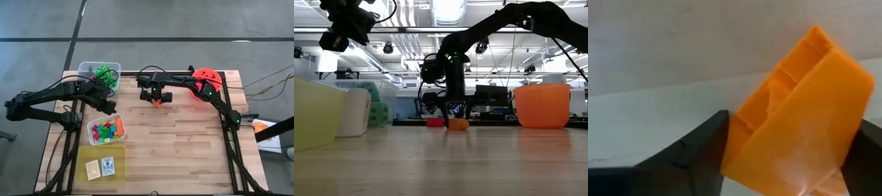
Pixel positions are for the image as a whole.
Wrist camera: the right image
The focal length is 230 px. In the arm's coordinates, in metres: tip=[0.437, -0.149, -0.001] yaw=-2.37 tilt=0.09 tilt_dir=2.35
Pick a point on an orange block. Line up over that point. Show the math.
Orange block: pixel (798, 126)
Going straight down, the gripper lands at: (784, 121)
Gap right in the image ≈ 0.003 m
Gap up in the image ≈ 0.013 m, after correcting for the viewing angle (in raw pixels, the point is below the landing spot)
Image right, in the arm's axes = (cos(yaw), sin(yaw)) = (cos(-2.37), sin(-2.37)) = (-0.717, -0.697)
Image up, in the arm's axes = (-sin(yaw), cos(yaw)) = (0.697, -0.717)
Move = gap right · image right + gap up · image up = 0.003 · (-0.717, -0.697) + 0.013 · (0.697, -0.717) = (0.007, -0.011) m
Target = tip + move = (0.437, -0.149) + (0.007, -0.011) = (0.444, -0.160) m
Distance to move = √(0.007² + (-0.011)²) = 0.013 m
Lined up before moving (within 0.02 m)? 0.013 < 0.02, so yes
